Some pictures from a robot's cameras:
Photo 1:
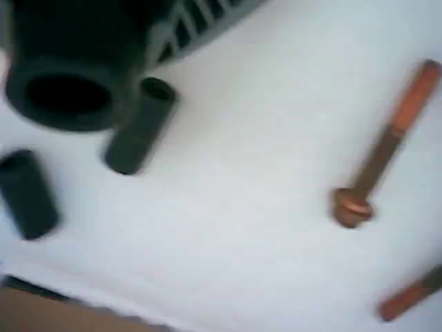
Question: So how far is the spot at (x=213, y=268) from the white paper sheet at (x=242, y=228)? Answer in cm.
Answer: ~3.7 centimetres.

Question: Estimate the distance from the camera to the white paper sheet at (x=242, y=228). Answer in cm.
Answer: ~18.9 centimetres.

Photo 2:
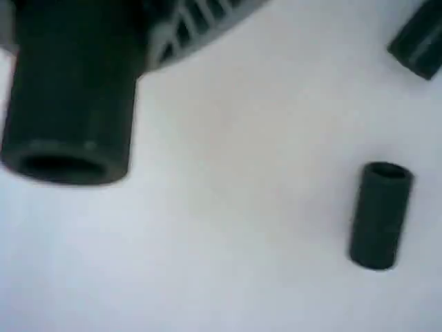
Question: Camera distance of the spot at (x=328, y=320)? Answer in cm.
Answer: ~20.0 centimetres.

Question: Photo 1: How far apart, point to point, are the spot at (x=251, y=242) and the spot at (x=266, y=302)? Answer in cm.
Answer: ~4.9 centimetres.

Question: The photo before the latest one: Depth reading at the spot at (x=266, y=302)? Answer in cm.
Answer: ~21.1 centimetres.

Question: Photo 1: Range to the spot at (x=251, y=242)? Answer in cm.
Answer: ~19.4 centimetres.

